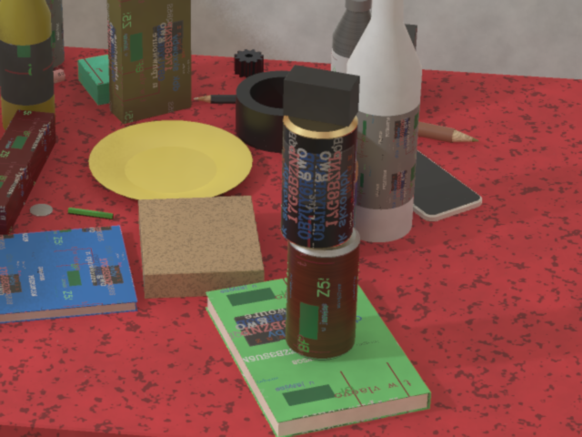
sensor-to-coin at (41, 210) distance: 2.1 m
sensor-to-gear at (248, 63) distance: 2.3 m
sensor-to-book at (308, 382) distance: 1.8 m
sensor-to-spot at pixel (533, 167) distance: 2.2 m
sensor-to-spot at pixel (166, 48) distance: 2.2 m
sensor-to-spot at pixel (346, 133) distance: 1.7 m
sensor-to-spot at pixel (30, 139) distance: 2.1 m
